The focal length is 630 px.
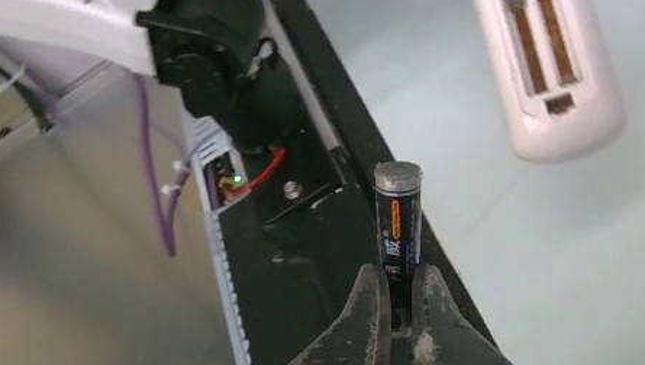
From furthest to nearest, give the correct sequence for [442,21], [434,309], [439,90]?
[442,21]
[439,90]
[434,309]

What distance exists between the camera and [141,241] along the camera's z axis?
0.560 metres

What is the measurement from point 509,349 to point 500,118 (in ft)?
0.568

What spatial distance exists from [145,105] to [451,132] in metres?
0.362

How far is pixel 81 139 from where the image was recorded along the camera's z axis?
0.718m

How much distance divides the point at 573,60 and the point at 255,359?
11.40 inches

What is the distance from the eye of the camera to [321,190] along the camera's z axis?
475 mm

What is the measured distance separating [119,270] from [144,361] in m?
0.105

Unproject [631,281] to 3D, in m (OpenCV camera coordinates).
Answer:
(0.170, 0.054, 0.321)

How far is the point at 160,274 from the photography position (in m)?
0.521

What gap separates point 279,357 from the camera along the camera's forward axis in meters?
0.411

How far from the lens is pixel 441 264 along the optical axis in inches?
15.54

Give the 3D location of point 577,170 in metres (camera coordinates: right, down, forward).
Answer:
(0.162, -0.008, 0.379)

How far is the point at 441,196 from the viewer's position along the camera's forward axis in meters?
0.425

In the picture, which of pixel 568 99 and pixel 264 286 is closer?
pixel 568 99

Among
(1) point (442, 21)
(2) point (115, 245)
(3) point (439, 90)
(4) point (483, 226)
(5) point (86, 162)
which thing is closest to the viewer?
(4) point (483, 226)

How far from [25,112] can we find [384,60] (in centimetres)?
49.7

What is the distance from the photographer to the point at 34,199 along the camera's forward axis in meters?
0.694

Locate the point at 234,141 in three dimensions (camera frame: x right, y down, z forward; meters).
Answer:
(-0.070, -0.033, 0.525)

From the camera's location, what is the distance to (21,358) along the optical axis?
0.549m

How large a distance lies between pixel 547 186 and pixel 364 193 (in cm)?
13.7

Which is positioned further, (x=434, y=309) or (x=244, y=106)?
(x=244, y=106)

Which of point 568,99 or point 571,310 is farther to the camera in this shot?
point 571,310
